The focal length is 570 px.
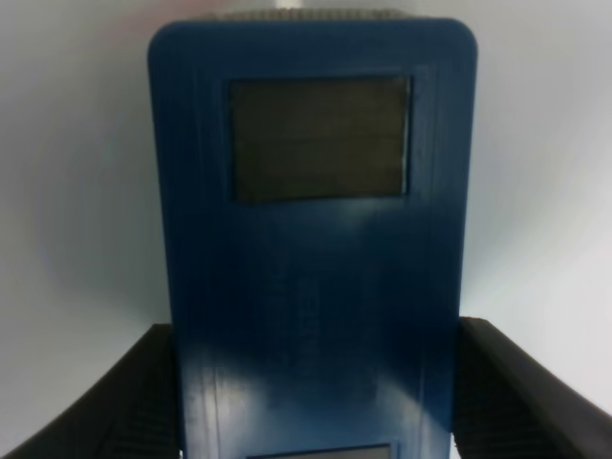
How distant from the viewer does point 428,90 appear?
0.307 feet

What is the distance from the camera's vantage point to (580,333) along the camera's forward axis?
147 millimetres

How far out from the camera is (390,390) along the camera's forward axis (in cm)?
10.6

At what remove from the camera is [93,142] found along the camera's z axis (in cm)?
11.8

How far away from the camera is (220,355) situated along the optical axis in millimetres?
102

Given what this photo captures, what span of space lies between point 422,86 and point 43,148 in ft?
0.25

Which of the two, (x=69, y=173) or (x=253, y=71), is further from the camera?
(x=69, y=173)

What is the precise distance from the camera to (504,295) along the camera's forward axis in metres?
0.14

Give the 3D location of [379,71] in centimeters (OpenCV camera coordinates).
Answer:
(1.2, -2.6, 9.2)

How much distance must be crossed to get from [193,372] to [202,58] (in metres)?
0.05

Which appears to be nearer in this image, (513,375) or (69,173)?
(513,375)

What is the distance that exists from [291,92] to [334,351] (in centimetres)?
4.6

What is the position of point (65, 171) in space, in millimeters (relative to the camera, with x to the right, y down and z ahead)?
(-49, -13, 118)

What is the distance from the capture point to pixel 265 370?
4.05 inches

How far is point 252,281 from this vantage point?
9.9cm

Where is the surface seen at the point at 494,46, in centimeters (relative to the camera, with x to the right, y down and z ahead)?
(4.1, -4.0, 12.6)

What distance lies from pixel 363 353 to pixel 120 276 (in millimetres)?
56

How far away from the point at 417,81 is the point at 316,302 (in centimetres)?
4.1

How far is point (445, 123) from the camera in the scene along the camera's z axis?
0.10 meters
